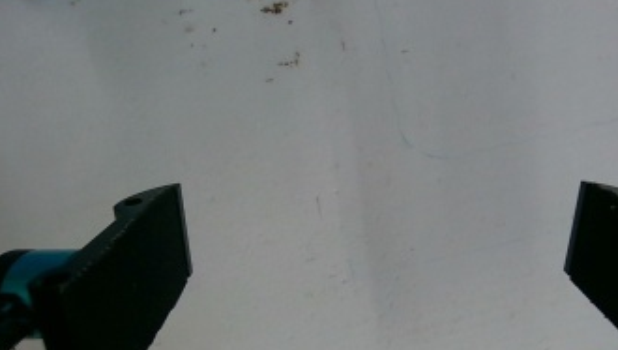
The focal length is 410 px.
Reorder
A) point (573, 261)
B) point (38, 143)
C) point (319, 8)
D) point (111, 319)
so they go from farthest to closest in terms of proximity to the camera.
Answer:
point (38, 143) > point (319, 8) > point (573, 261) > point (111, 319)

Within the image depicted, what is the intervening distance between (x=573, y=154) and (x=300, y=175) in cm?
19.0

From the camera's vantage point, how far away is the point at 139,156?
0.897 feet

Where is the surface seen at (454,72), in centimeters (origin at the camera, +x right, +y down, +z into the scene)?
(9.5, -6.7, 25.9)

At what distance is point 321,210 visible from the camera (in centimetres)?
28.2

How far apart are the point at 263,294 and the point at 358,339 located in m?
0.081

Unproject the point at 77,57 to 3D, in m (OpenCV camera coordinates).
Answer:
(-0.143, -0.073, 0.259)

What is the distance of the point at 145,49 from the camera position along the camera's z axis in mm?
258

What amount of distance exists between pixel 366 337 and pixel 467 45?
8.69 inches

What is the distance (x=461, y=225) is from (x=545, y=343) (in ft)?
0.414

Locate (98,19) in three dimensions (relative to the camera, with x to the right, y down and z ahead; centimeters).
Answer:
(-12.8, -9.5, 25.4)

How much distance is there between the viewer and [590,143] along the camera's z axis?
0.884 feet

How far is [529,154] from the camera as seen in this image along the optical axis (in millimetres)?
272

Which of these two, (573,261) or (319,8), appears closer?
(573,261)

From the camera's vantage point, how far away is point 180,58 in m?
0.259

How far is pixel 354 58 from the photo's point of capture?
25.8 centimetres

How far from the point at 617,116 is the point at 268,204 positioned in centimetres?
24.7

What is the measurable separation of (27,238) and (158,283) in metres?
0.256

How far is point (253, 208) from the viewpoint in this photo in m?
0.282

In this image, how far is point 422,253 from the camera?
289mm

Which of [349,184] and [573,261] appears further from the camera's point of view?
[349,184]

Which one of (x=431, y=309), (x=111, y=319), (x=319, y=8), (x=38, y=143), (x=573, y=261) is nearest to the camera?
(x=111, y=319)

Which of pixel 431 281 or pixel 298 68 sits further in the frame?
pixel 431 281
